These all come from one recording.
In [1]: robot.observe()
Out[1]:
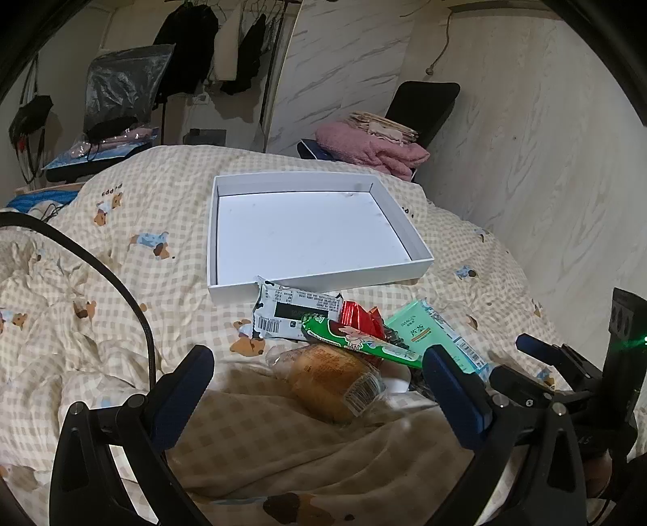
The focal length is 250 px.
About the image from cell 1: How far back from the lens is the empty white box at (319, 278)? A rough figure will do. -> around 10 inches
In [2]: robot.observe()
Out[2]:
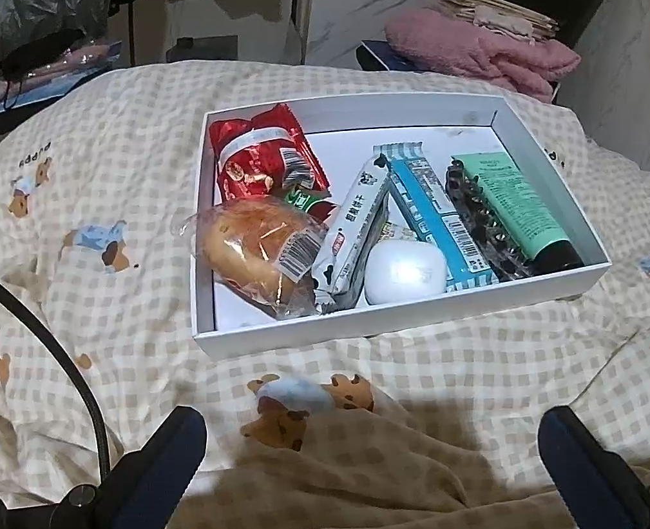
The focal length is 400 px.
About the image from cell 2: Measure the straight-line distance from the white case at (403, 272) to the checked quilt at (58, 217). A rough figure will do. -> around 12 inches
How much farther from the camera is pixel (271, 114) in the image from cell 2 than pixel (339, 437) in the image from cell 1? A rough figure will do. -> 5 inches
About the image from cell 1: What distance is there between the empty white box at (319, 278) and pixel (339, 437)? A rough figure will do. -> around 6 inches
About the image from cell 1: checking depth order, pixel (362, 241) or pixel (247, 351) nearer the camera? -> pixel (247, 351)
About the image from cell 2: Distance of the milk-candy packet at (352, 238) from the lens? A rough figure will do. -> around 8 inches
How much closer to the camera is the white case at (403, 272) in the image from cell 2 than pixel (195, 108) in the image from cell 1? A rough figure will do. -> 46 inches
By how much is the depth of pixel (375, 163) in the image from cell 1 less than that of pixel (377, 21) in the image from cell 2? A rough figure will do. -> 17 inches
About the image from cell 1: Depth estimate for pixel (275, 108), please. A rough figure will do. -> around 45 inches
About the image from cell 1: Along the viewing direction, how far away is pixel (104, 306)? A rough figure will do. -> around 8 inches
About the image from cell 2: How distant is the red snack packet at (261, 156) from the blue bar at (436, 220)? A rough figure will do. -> around 5 inches
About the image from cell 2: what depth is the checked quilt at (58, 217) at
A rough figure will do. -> around 12 inches
